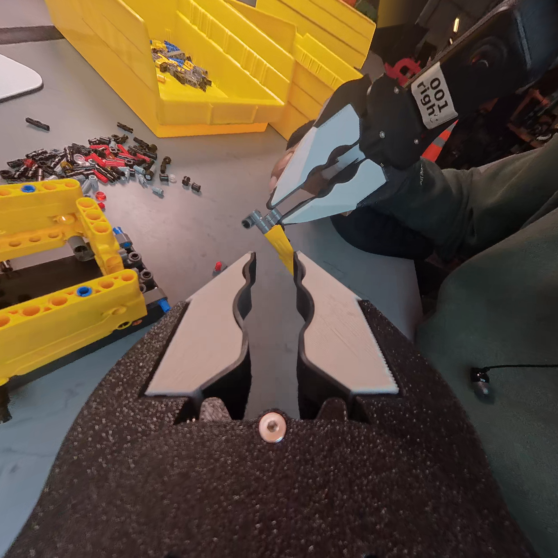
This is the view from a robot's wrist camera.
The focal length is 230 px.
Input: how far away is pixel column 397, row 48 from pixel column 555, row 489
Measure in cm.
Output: 440.6 centimeters
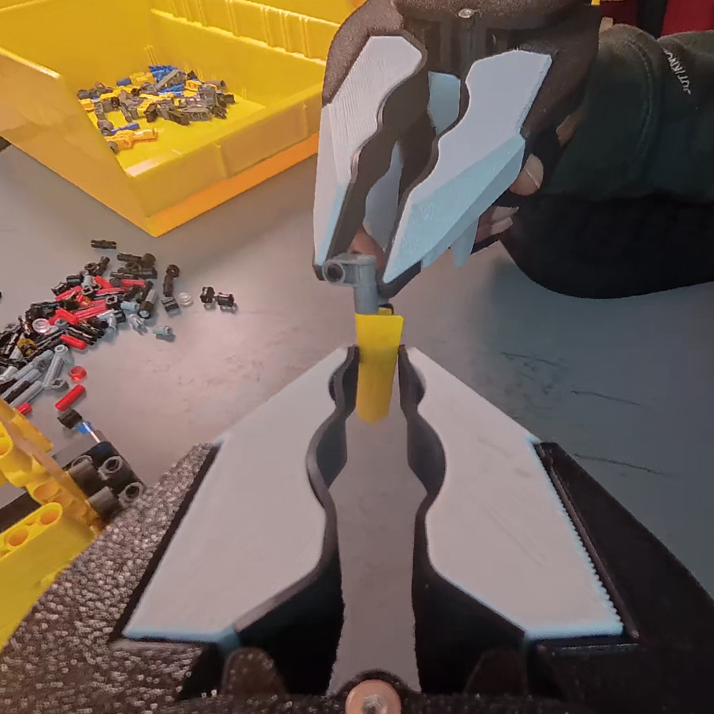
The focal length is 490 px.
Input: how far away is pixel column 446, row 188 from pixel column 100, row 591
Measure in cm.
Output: 12.9 centimeters
